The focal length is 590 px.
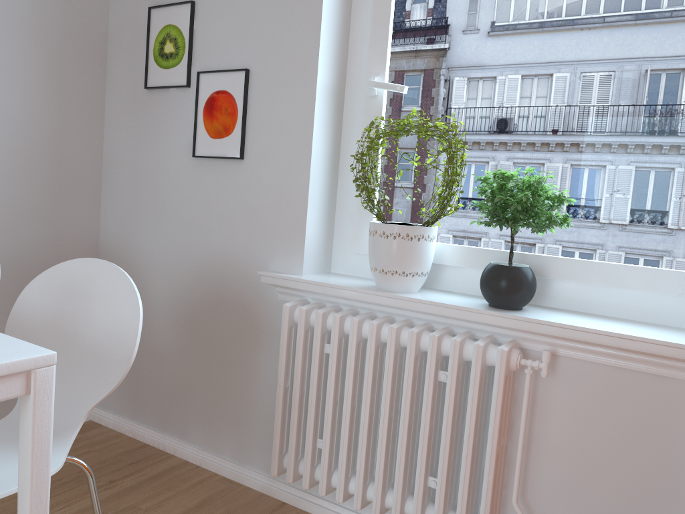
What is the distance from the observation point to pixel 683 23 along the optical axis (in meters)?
1.56

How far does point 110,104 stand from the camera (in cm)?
255

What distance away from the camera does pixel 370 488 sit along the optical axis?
1815 mm

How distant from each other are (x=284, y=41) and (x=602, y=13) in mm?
994

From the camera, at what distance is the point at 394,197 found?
202 cm

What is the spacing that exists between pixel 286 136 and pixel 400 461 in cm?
111

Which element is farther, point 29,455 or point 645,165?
point 645,165

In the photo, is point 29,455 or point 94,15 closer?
point 29,455

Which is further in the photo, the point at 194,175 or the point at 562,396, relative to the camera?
the point at 194,175

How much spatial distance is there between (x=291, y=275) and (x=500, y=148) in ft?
2.59

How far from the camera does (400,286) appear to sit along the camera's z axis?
1816mm

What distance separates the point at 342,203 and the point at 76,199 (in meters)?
1.17

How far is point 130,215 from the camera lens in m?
2.50

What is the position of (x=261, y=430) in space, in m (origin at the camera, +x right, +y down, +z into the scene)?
(-0.23, 0.65, 2.16)

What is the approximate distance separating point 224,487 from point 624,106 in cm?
181

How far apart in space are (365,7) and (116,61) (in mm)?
1118

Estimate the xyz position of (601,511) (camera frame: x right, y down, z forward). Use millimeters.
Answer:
(723, 683, 1550)

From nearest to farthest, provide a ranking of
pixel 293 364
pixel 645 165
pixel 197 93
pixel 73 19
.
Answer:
pixel 645 165
pixel 293 364
pixel 197 93
pixel 73 19

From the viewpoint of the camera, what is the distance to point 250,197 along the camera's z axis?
2.15 m

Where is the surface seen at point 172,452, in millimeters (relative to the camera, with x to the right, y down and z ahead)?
(-611, 814, 2386)

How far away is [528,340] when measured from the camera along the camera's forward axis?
162 cm

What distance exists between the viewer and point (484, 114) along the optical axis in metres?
1.85

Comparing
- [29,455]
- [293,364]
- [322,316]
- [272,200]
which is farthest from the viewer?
[272,200]
